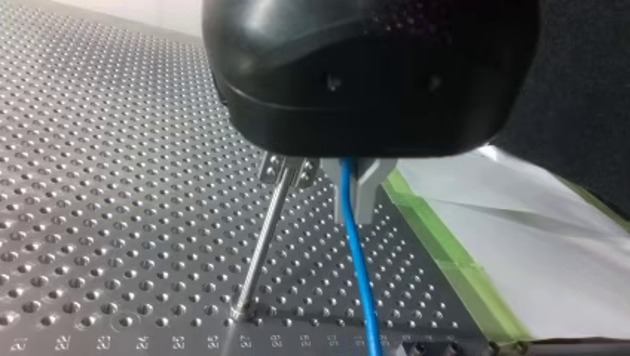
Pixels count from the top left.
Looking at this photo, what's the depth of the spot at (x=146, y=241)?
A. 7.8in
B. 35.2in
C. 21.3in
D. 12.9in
D
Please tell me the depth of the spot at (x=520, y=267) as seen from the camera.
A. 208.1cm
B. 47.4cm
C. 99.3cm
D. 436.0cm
B
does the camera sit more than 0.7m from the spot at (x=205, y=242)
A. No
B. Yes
A
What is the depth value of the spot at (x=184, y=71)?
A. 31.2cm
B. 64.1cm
B
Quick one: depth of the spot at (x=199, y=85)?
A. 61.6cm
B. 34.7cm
A
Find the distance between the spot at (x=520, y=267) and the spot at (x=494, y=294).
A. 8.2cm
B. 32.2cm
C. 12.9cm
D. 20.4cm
A
